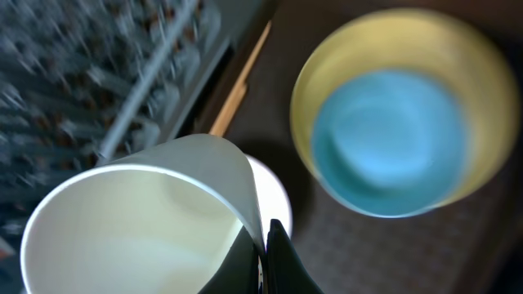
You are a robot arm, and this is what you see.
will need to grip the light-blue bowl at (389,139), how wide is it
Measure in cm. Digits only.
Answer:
11.9
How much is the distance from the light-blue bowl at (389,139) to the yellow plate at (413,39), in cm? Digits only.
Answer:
9.7
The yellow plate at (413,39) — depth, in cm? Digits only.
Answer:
24.9
